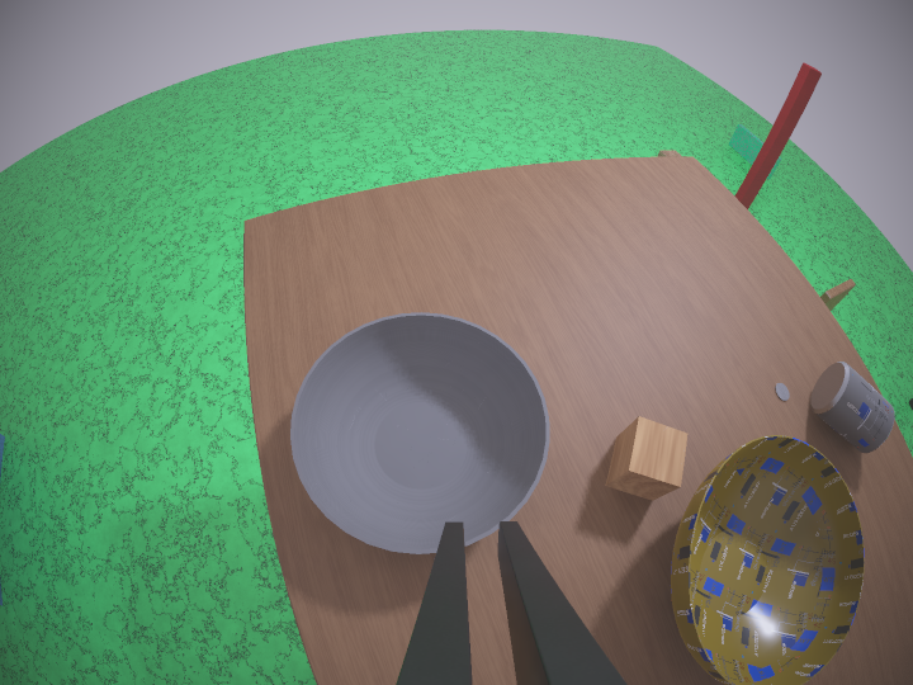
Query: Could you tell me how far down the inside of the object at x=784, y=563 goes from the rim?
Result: approximately 8 centimeters
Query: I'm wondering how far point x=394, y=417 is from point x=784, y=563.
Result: approximately 41 centimeters
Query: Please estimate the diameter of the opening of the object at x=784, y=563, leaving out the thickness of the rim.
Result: approximately 22 centimeters
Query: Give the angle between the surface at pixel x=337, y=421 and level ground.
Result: approximately 43 deg
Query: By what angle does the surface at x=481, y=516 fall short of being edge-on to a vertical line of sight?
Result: approximately 35 deg
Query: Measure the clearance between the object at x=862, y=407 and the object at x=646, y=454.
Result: approximately 23 centimeters
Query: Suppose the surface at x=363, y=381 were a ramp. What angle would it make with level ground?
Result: approximately 43 deg
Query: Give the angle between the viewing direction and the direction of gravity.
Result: approximately 33 deg
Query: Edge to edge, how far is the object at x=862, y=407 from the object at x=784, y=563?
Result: approximately 12 centimeters
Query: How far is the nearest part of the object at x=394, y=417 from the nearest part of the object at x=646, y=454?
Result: approximately 7 centimeters
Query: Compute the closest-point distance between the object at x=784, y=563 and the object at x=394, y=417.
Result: approximately 12 centimeters
